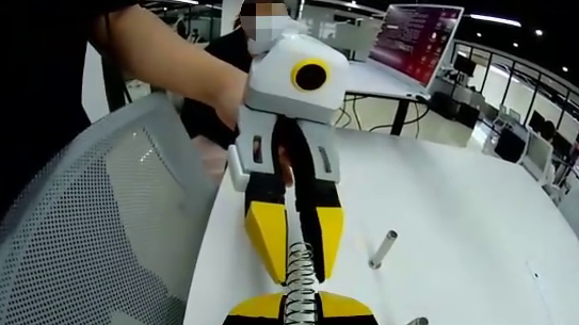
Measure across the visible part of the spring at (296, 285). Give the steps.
Real span ≈ 1.6 cm
Edges: (286, 285), (314, 285)
Span in the image = 314 - 286 = 28 px
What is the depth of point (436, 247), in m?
0.281
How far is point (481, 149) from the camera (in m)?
2.987
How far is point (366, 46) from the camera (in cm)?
439.7
